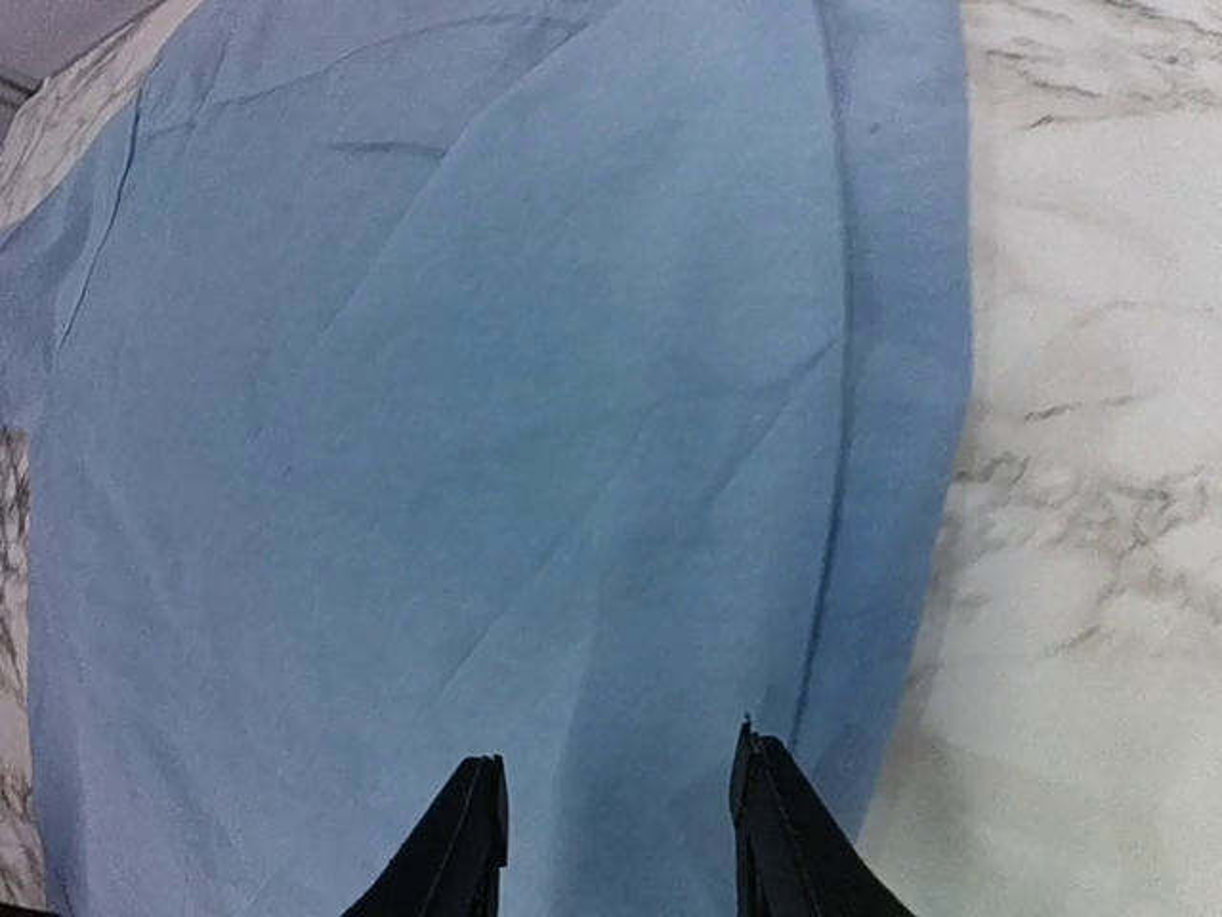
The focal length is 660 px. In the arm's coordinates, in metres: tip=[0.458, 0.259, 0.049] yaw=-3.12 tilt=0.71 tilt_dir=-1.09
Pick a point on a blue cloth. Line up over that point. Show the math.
Blue cloth: at (485, 362)
Where the gripper would land: (662, 733)
Gap right in the picture ≈ -0.041 m
Gap up in the picture ≈ 0.082 m
Picture right, in the arm's axes = (cos(yaw), sin(yaw)) = (cos(-3.12), sin(-3.12)) = (-1.000, -0.022)
Picture up, in the arm's axes = (-sin(yaw), cos(yaw)) = (0.022, -1.000)
Move = gap right × picture right + gap up × picture up = -0.041 × (-1.000, -0.022) + 0.082 × (0.022, -1.000) = (0.043, -0.081) m
Goal = tip + move = (0.458, 0.259) + (0.043, -0.081) = (0.501, 0.178) m
Length of the move = √(0.043² + (-0.081)²) = 0.092 m
Lined up before moving (within 0.02 m)? 0.092 ≥ 0.02, so no
